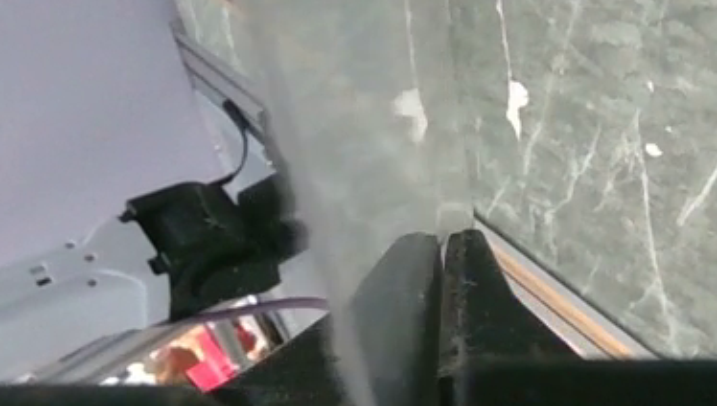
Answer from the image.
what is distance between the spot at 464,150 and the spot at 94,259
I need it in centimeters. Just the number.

25.9

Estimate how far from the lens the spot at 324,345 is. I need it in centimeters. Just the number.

9.2

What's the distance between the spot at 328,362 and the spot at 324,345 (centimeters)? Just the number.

0.6

